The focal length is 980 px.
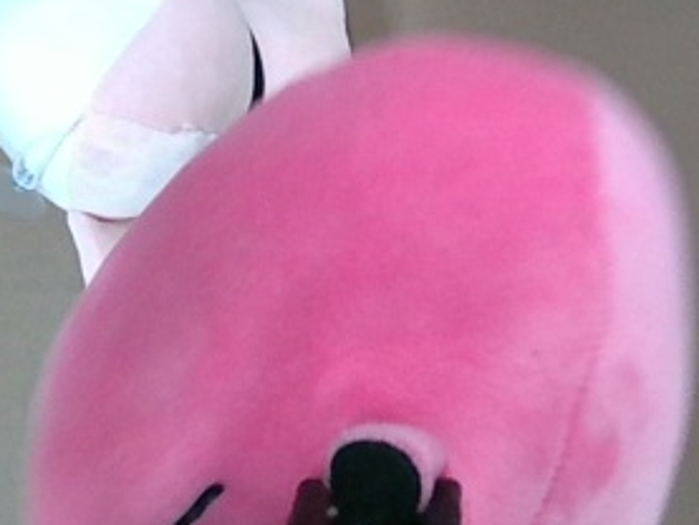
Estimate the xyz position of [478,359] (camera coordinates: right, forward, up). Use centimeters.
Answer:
(2.4, 17.9, -1.7)

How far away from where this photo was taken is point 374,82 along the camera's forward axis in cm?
20.7

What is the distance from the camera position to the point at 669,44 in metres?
0.479

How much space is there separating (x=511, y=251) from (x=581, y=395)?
0.030 metres

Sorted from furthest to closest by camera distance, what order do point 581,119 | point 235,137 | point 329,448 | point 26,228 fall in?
point 26,228
point 235,137
point 581,119
point 329,448

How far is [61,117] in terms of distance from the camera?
0.342m

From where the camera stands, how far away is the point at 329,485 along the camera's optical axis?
15.5cm

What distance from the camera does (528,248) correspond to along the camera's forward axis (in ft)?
0.605

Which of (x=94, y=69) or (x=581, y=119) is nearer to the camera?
(x=581, y=119)

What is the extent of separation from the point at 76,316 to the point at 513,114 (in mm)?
100

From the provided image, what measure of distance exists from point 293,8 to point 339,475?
329mm

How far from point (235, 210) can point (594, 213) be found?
0.071 m

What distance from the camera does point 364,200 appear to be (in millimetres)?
194

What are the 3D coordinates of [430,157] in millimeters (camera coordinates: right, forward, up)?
(16, 194, 21)

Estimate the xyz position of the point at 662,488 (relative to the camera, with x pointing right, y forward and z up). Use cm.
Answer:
(6.4, 19.9, -4.6)

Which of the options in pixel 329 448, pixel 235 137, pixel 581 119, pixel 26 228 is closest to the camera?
pixel 329 448

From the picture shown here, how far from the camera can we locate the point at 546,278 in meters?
0.182

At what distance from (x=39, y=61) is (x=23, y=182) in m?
0.050

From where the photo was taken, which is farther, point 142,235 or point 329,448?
point 142,235

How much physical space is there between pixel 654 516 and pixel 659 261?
2.04 inches

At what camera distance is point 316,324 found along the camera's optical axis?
185 millimetres

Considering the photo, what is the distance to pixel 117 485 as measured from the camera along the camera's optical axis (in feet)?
0.599

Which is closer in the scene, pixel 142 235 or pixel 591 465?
pixel 591 465
